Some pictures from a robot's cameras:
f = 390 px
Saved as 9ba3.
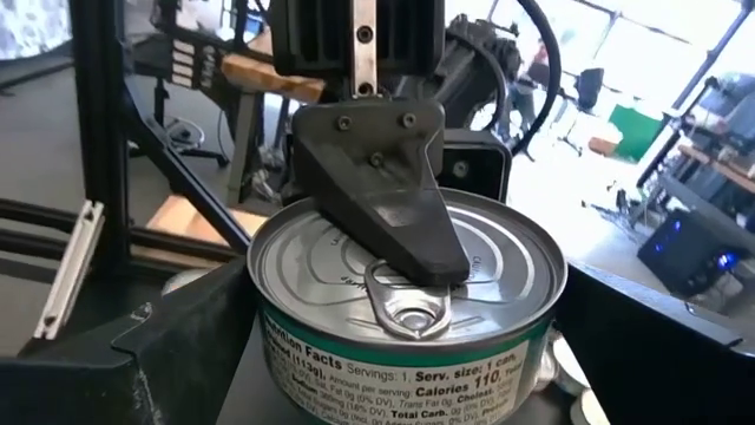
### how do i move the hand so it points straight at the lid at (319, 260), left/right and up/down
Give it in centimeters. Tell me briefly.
Needs 2.5 centimetres left and 0.8 centimetres up to point at the lid at (319, 260).

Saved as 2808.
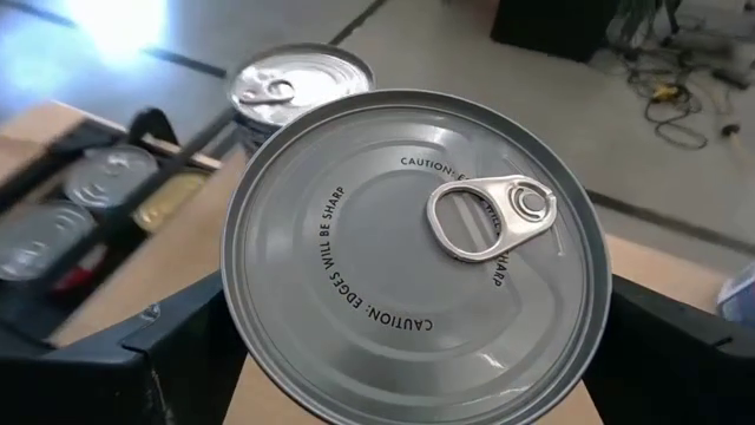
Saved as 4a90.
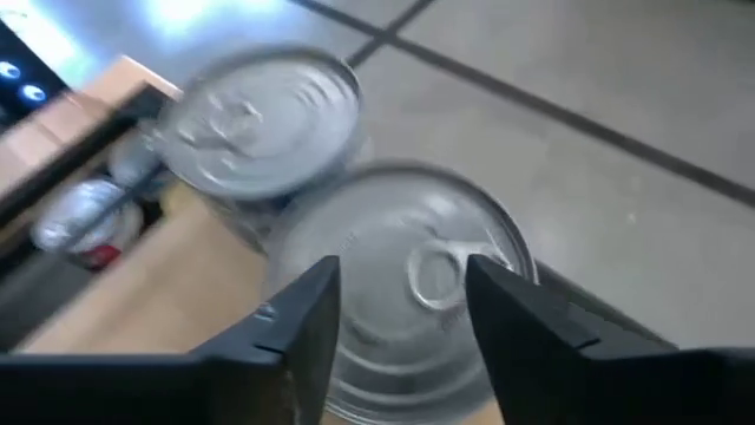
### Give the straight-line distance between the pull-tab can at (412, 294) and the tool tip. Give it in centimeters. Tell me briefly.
Approximately 0.8 centimetres.

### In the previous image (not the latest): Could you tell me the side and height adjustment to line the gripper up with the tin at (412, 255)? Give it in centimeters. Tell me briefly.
That's 0.3 centimetres left and 1.7 centimetres up.

